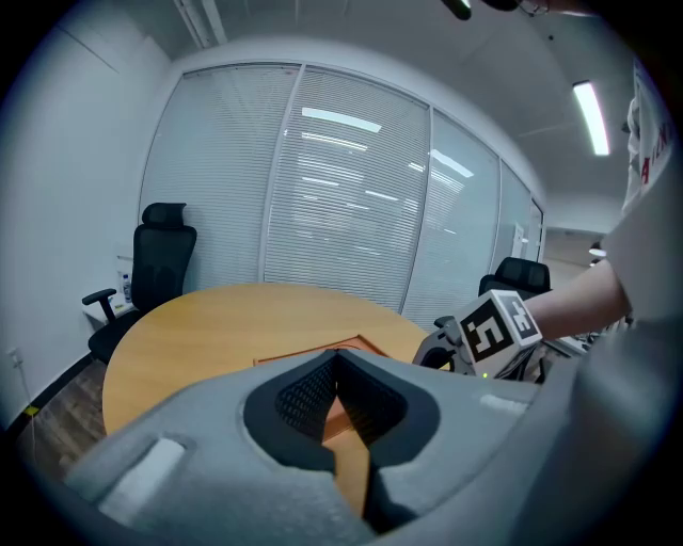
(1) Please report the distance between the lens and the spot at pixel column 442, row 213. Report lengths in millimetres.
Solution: 1211 millimetres
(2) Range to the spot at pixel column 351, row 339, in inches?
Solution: 14.7 inches
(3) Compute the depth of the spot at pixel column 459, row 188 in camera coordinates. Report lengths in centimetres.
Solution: 120.1 centimetres
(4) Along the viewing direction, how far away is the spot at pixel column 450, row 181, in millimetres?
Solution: 1170 millimetres
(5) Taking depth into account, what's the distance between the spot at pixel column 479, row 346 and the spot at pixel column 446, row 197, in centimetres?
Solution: 149.9 centimetres
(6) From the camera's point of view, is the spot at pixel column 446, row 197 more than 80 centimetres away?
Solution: yes
